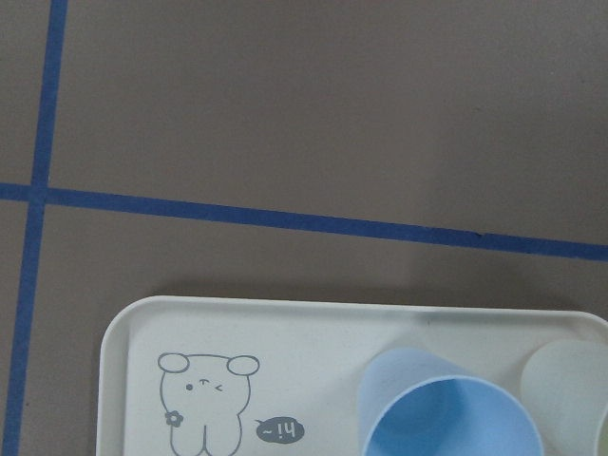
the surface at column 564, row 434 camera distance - 210mm
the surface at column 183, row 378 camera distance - 260mm
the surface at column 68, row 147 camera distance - 263mm
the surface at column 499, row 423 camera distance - 212mm
